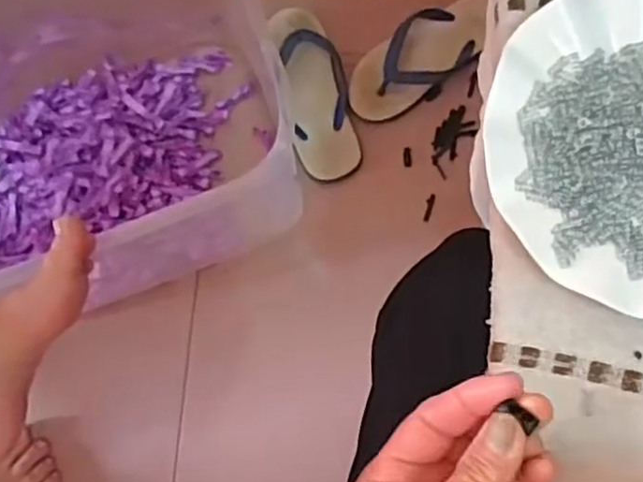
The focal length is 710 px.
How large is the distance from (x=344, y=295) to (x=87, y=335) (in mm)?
315

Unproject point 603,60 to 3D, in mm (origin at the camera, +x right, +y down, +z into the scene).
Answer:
(155, -98, 382)

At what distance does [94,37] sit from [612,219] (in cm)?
84.3

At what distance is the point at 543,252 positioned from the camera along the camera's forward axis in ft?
1.149

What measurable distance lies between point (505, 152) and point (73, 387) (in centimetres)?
68.4

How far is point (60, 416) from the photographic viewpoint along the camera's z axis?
2.877 ft

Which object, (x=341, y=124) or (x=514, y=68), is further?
(x=341, y=124)

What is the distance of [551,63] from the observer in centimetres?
38.1

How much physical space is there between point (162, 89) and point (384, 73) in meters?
0.281

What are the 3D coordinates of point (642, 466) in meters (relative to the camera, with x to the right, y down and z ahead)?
(0.162, 0.114, 0.333)

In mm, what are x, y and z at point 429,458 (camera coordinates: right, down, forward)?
(48, 96, 302)

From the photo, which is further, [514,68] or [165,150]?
[165,150]

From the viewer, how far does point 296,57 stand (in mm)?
934

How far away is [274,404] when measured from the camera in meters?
0.919

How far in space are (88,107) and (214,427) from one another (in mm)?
428

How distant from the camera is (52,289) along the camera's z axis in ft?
2.031

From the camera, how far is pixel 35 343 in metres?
0.623

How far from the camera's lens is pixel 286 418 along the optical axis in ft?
3.021

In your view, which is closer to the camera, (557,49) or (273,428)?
(557,49)

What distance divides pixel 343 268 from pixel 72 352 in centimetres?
34.3

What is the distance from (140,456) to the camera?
86.6 centimetres
